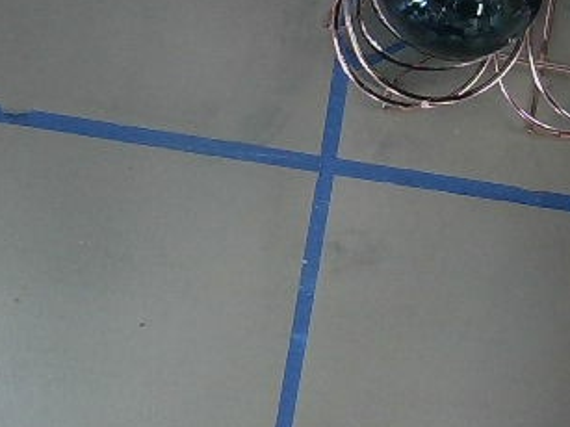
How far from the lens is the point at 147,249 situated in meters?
0.509

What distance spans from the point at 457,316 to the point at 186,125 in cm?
19.8

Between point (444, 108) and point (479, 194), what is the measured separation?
2.19 inches

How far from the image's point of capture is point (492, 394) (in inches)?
20.54

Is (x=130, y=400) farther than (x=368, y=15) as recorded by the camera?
Yes

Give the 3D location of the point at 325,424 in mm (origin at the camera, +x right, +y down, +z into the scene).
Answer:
(25, 127, 521)

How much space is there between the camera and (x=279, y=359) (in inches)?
20.33

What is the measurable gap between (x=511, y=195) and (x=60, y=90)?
0.273 metres

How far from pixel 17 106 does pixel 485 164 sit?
0.904 ft

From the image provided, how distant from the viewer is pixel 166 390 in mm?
516

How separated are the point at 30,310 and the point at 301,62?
8.46 inches

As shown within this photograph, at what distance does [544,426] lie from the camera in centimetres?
52.4

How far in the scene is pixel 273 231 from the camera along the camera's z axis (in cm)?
50.9

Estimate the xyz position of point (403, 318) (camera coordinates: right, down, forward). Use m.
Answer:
(0.072, 0.063, 0.516)

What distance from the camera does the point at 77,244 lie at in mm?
507

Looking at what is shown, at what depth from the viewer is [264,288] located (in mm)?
512

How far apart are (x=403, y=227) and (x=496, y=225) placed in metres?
0.057

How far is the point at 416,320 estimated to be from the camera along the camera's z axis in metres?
0.516

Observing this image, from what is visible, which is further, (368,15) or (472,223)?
(472,223)

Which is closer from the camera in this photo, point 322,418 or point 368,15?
point 368,15

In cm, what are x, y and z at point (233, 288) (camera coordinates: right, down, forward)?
(-3.1, 4.4, 51.2)
